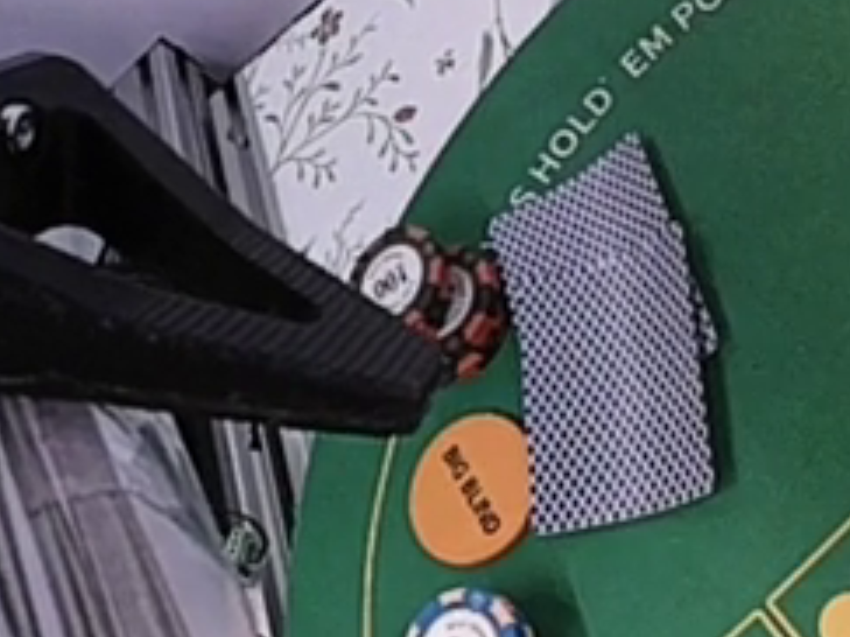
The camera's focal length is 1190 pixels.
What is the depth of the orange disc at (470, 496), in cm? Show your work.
True span: about 4.8 cm
Endpoints: (470, 418), (470, 565)
Span in the image = 565 - 418 = 147 px
Distance from the camera = focal length * true span / span in the image = 1190 * 4.8 / 147 = 38.9 cm
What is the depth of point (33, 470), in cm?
11.3
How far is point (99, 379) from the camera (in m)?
0.12
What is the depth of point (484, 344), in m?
0.38
